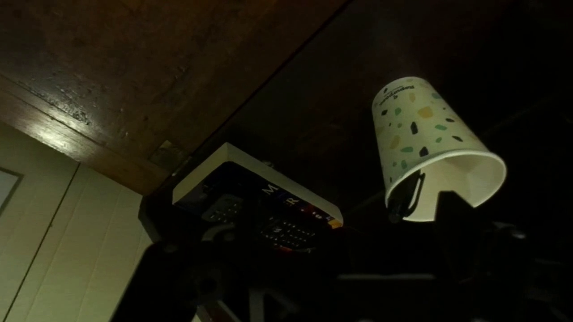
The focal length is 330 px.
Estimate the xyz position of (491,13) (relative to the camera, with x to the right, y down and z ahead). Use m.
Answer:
(0.164, -0.121, 0.266)

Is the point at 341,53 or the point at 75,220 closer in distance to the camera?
the point at 341,53

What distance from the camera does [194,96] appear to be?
0.31 metres

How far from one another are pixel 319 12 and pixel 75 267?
2.547 feet

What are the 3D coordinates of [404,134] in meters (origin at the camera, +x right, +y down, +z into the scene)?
(0.092, -0.023, 0.262)

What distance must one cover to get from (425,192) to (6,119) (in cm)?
40.9

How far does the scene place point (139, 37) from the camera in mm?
267

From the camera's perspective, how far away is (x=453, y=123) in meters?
0.25

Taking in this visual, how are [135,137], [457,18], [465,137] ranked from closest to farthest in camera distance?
[465,137] < [457,18] < [135,137]

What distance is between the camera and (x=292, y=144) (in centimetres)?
36.4

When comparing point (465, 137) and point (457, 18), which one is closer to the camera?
point (465, 137)

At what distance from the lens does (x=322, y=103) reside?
325 mm

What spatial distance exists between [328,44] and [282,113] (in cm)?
8.4

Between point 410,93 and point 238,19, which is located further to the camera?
point 410,93

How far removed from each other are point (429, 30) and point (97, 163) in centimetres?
36.7

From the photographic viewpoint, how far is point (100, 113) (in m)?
0.32

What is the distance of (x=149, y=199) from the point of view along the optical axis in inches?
16.56

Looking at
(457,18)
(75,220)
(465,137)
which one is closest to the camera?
(465,137)

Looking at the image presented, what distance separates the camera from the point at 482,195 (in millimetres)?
269

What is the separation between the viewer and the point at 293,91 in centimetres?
31.2

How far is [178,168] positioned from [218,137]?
0.224ft

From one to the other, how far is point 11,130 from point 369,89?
862 mm

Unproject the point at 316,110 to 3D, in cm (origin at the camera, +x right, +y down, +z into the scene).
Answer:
(2.8, -5.3, 33.0)
